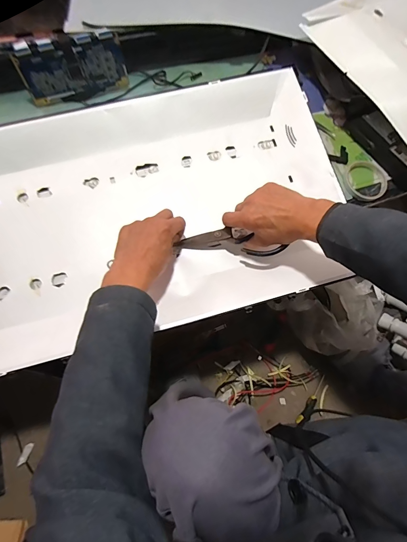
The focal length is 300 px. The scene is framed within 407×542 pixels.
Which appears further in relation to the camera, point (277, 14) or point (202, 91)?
point (277, 14)

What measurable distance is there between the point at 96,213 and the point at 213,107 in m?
0.287

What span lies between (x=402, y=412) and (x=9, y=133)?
92.9 cm

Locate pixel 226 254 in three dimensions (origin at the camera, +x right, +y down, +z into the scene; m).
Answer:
(0.039, -0.027, 0.523)

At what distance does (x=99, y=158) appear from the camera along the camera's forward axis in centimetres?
54.6

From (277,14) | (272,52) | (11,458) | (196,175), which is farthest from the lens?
(277,14)

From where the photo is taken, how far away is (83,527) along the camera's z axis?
8.76 inches

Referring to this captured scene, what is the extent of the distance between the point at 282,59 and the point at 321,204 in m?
0.515

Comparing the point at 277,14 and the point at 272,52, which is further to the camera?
the point at 277,14

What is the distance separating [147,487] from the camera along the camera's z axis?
0.278m

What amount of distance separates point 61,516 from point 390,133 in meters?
0.739

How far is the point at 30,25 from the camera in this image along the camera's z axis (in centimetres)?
75.6

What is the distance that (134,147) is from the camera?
0.552 metres

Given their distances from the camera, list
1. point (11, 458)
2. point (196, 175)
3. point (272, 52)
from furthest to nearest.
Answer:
point (272, 52), point (11, 458), point (196, 175)

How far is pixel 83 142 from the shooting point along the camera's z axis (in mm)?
547

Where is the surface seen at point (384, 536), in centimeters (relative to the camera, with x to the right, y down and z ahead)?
(11.1, 16.3, 18.3)

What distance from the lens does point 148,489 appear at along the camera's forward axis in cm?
27.8

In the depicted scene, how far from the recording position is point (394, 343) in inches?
28.16

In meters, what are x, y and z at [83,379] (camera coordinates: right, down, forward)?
(-0.118, 0.108, 0.300)

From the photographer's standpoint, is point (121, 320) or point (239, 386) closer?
point (121, 320)

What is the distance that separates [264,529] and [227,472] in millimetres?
82

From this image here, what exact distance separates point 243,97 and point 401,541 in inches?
24.82

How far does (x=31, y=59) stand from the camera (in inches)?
22.17
